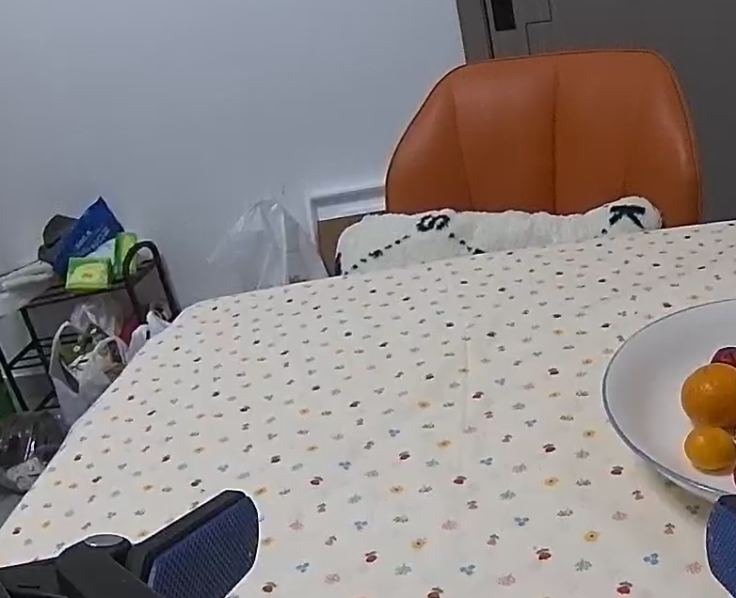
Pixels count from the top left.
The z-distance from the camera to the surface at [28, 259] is 86.2 inches.
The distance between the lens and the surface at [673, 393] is 15.2 inches.
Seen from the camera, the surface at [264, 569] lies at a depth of 13.9 inches.
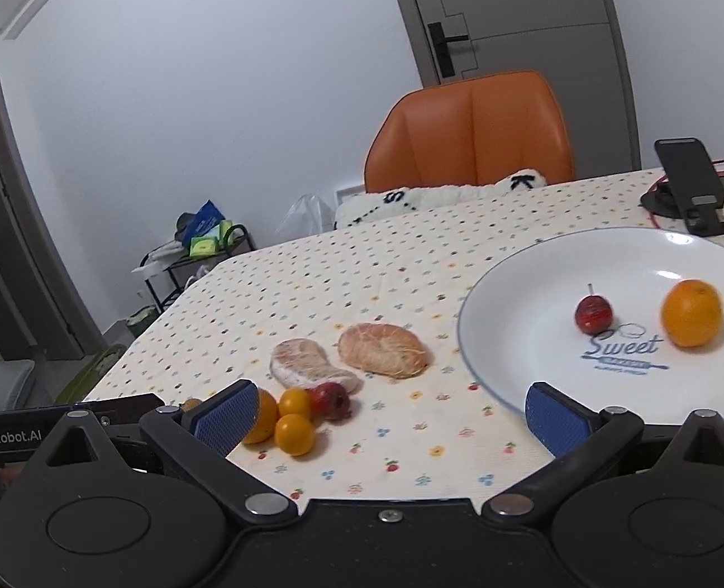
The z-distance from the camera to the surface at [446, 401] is 9.6 inches.
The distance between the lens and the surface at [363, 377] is 11.4 inches.
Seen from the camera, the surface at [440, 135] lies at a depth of 33.2 inches.
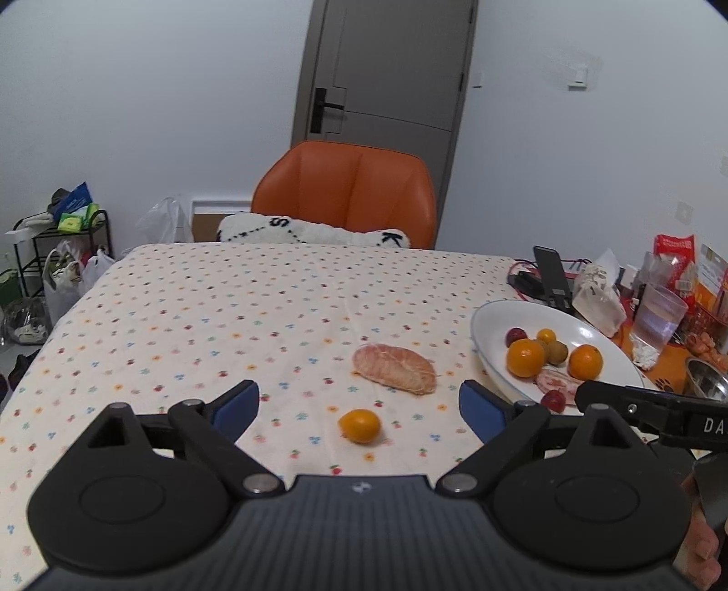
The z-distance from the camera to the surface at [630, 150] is 27.4 inches.
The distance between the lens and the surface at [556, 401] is 9.7 inches.
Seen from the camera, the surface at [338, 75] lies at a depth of 54.2 inches.
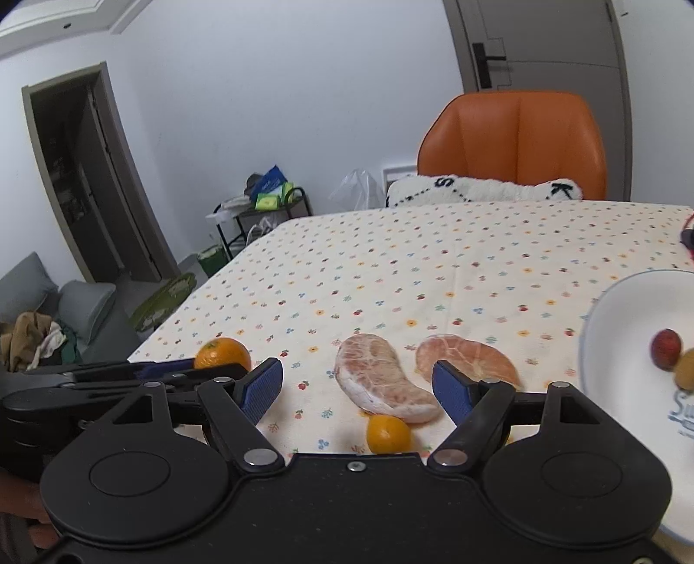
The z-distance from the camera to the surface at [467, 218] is 15.7 inches.
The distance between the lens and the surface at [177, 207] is 91.9 inches.
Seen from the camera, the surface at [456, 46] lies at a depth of 45.6 inches.
